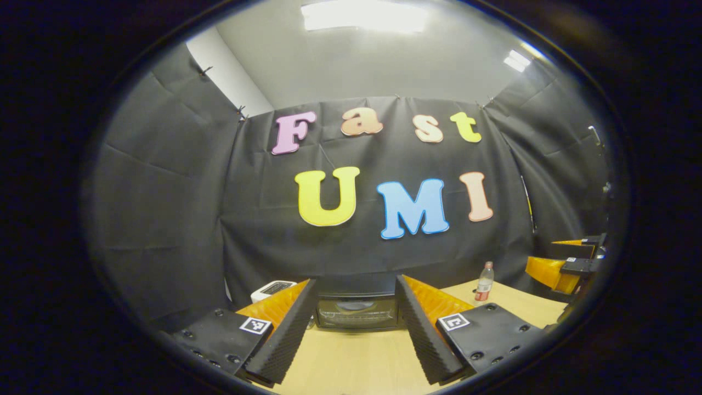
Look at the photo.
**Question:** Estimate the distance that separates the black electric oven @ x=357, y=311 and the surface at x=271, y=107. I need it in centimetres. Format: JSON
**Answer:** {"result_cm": 346.7}

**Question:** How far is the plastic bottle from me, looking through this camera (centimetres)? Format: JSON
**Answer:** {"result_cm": 43.3}

